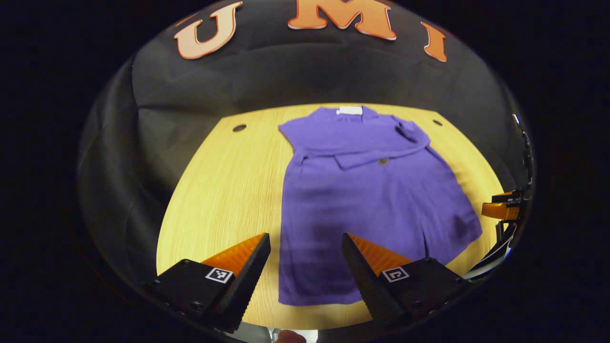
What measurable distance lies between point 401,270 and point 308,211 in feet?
0.72

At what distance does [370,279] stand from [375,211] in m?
0.21

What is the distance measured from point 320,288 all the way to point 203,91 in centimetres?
78.0

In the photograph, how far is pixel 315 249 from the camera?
22.3cm

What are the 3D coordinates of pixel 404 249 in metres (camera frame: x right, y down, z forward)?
(0.174, 0.150, 0.196)

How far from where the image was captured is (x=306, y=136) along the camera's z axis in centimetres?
43.4

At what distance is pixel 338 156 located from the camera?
0.36 m

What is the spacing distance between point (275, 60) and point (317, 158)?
1.385 ft

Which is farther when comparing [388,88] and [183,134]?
[183,134]

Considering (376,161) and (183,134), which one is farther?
(183,134)

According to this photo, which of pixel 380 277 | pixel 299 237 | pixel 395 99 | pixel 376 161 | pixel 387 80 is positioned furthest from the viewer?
pixel 395 99

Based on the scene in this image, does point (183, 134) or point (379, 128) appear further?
point (183, 134)

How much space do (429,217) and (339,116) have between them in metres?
0.46

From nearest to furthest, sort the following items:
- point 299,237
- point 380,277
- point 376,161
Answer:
point 380,277
point 299,237
point 376,161

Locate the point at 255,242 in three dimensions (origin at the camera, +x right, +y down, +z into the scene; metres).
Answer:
(-0.046, 0.072, 0.124)

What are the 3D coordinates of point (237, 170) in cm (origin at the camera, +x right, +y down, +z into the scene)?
(-17.6, -1.3, 36.8)

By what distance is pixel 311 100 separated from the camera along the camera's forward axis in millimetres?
568

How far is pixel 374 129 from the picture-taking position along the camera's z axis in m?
0.45

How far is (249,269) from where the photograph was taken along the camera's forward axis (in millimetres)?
83

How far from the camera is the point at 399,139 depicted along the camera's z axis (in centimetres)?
40.0

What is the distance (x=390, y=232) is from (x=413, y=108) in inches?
29.23

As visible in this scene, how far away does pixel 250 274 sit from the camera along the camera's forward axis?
8.1 centimetres

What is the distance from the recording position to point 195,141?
65.8 cm
